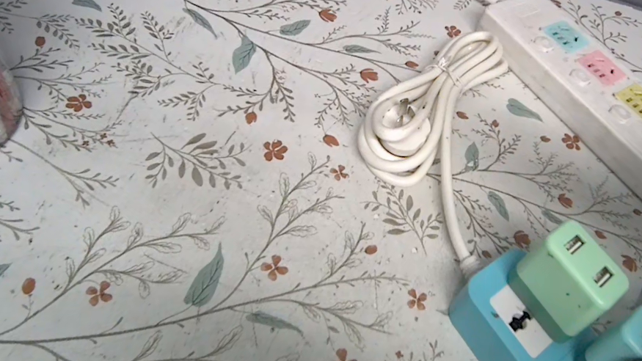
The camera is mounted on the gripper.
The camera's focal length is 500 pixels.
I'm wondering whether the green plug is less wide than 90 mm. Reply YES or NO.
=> YES.
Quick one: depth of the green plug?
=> Roughly 231 mm.
